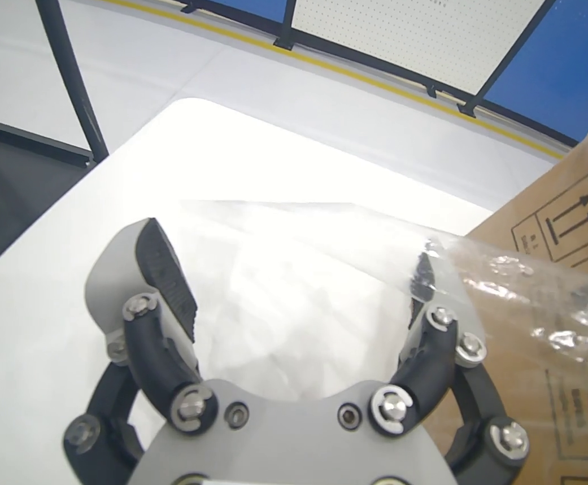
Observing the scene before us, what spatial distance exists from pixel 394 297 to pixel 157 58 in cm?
178.8

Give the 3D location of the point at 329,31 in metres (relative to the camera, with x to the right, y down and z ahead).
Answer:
(0.240, -1.462, 1.743)

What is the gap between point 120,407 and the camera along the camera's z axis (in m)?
0.077

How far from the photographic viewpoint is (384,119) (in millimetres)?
1592

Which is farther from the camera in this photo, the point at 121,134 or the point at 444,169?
the point at 444,169

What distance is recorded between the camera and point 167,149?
10.31 inches

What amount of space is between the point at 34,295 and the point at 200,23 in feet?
7.395

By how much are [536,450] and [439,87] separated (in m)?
2.411

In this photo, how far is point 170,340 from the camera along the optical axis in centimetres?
8.3

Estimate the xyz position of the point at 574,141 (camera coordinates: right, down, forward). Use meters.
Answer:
(2.237, -0.796, 1.931)

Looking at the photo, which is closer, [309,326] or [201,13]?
[309,326]

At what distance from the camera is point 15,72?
1.076 meters

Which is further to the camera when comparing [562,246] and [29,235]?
[29,235]

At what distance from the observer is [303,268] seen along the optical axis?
0.232 metres

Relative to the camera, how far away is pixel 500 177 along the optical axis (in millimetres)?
1546

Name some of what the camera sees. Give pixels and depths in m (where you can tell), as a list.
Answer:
- crumpled clear plastic sheet (517, 291)
- box wall (574, 222): 0.117 m

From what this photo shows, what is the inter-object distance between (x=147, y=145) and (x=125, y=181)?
1.99 inches

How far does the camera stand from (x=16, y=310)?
0.165 meters
